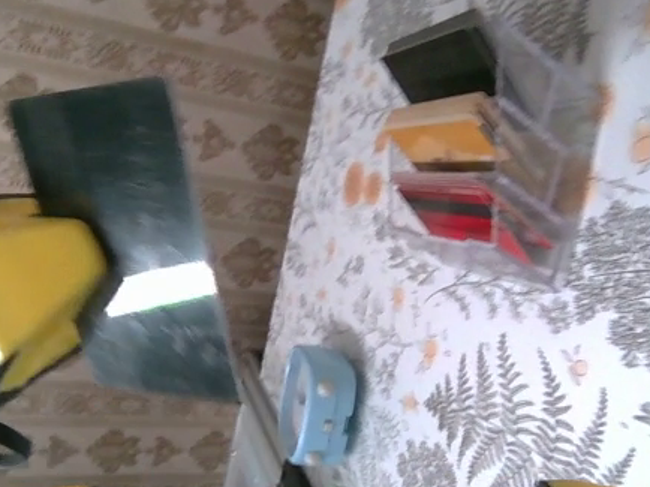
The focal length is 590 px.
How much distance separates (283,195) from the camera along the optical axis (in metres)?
0.73

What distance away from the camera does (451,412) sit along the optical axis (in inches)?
14.10

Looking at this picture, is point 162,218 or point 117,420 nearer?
point 162,218

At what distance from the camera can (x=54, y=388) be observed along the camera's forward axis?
700 mm

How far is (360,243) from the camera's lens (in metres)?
0.50

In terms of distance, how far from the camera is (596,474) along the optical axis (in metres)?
0.26

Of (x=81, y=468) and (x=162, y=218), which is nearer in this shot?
(x=162, y=218)

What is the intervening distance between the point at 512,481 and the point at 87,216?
0.26 meters

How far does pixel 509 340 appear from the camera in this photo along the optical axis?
0.32 meters

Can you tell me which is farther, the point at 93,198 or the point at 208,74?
the point at 208,74

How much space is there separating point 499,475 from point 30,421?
0.61 meters

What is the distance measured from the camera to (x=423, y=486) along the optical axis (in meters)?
0.38

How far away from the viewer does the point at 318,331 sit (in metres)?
0.56

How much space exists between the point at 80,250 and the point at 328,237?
1.387 feet

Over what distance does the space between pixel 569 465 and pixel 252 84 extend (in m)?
0.54

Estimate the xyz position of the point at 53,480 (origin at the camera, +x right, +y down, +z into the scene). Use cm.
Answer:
(-35.4, 30.7, 72.9)

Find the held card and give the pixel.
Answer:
(123, 212)

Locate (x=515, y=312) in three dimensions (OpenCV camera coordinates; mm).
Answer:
(104, 38, 318)
